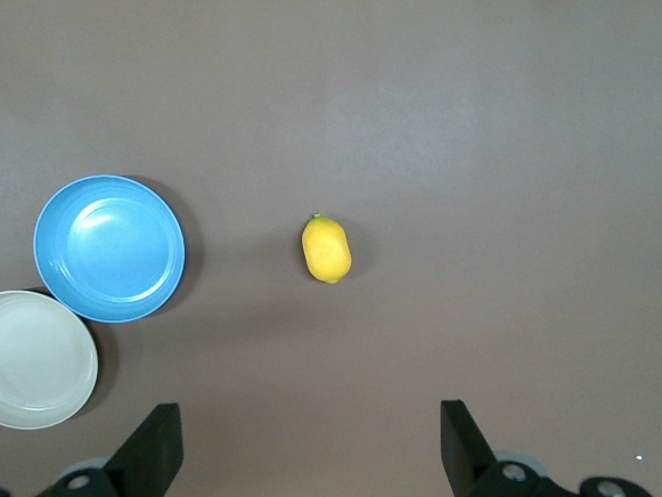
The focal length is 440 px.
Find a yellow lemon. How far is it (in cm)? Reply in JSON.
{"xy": [326, 249], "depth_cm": 55.4}
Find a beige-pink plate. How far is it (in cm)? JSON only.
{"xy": [32, 360], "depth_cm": 61.6}
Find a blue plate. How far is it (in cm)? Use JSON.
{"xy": [109, 249], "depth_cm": 60.2}
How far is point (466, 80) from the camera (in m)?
0.590
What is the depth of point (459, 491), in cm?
12.4
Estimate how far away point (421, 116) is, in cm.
59.5
